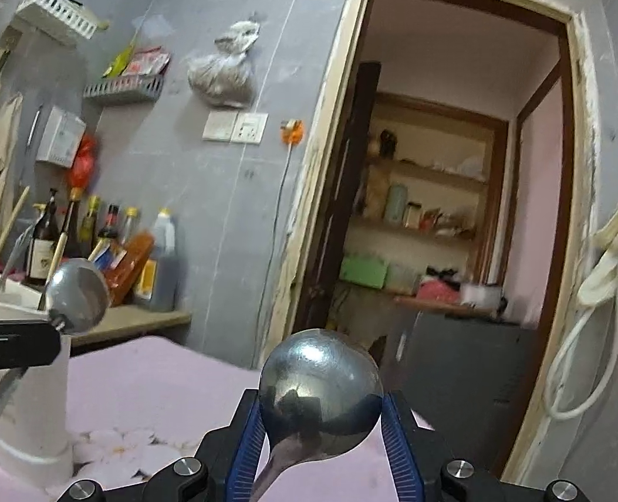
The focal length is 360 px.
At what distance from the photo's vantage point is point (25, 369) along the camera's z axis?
0.113 metres

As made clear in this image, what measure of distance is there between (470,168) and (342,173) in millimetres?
911

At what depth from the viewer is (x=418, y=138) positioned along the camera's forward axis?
2.195 meters

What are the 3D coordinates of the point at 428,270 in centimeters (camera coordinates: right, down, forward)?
(69.7, 10.0, 203.7)

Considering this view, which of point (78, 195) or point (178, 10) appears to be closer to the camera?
point (78, 195)

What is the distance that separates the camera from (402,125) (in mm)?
2217

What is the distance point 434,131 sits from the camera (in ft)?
7.143

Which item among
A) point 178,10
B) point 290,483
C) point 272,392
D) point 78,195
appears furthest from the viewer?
point 178,10

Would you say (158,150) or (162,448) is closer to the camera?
(162,448)

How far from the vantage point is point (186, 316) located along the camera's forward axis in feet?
2.864

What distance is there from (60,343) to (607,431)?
3.130 feet

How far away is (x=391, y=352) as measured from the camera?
1.418m

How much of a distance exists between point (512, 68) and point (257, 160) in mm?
1792

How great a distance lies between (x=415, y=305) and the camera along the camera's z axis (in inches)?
49.04

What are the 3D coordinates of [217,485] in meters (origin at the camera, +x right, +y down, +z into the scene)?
(-0.022, 0.053, 0.068)

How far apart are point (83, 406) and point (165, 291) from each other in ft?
1.843

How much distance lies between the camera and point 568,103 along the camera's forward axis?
83.1 centimetres

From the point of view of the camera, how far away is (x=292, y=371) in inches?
4.47

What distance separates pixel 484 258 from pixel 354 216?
0.809 meters

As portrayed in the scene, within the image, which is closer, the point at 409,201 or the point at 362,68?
the point at 362,68

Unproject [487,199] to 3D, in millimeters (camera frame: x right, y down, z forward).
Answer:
(1060, -338, 1971)

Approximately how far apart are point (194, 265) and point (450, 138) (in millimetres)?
1904

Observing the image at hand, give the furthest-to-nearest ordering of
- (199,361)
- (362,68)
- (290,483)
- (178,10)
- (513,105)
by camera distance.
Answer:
(513,105)
(362,68)
(178,10)
(199,361)
(290,483)
